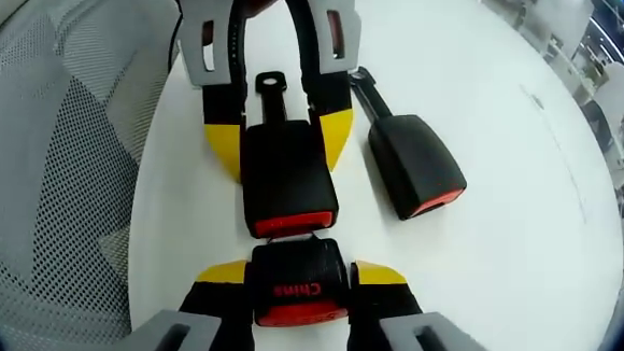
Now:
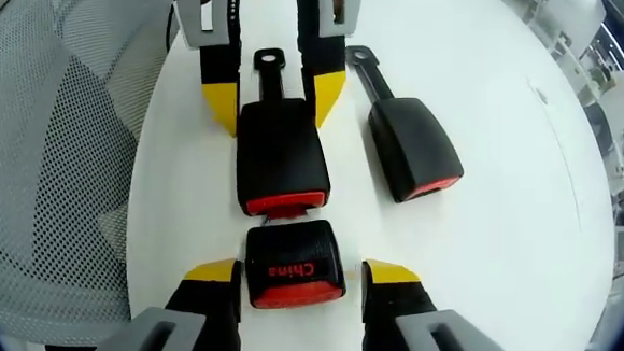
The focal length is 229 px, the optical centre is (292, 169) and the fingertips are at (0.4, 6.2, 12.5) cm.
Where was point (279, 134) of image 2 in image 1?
[282, 156]
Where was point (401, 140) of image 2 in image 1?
[403, 158]
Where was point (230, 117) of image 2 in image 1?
[234, 156]
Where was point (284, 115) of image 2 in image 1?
[288, 137]
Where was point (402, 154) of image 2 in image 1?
[405, 172]
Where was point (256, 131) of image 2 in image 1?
[261, 155]
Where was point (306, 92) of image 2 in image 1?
[309, 117]
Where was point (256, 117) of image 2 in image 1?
[260, 141]
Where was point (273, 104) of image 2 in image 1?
[277, 127]
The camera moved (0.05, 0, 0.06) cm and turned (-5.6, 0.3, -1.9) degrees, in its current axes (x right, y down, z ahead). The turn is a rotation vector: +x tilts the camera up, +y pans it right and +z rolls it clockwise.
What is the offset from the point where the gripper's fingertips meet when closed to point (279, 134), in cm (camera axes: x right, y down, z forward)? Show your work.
Match in image 1: (282, 156)
Lens distortion: small
Without the rotation = (282, 156) rotated by (5.6, -0.3, 1.9) degrees = (282, 133)
Parallax in x = 282 - 279 = 3 px, too small to triangulate
Depth by eye ≈ 13.4 cm
Right of the camera = (x - centre x) · depth / focal length = (279 - 292) · 13.4 / 229 = -0.8 cm
Down from the camera = (y - centre y) · depth / focal length = (134 - 169) · 13.4 / 229 = -2.0 cm
From the fingertips = (right, down, depth) - fingertips = (-0.8, -2.0, 13.4) - (0.4, 6.2, 12.5) = (-1.2, -8.2, 0.9) cm
Would closing now pinch that exact spot? no
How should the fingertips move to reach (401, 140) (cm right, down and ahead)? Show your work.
Match in image 1: (403, 158)
Lens distortion: small
Without the rotation = (403, 158) rotated by (5.6, -0.3, 1.9) degrees = (403, 139)
Parallax in x = 403 - 401 = 2 px, too small to triangulate
Depth by eye ≈ 13.5 cm
Right of the camera ≈ 7.1 cm
Down from the camera ≈ -1.9 cm
From the fingertips = (right, down, depth) - fingertips = (7.1, -1.9, 13.5) - (0.4, 6.2, 12.5) = (6.7, -8.1, 1.0) cm
Would closing now pinch that exact spot? no
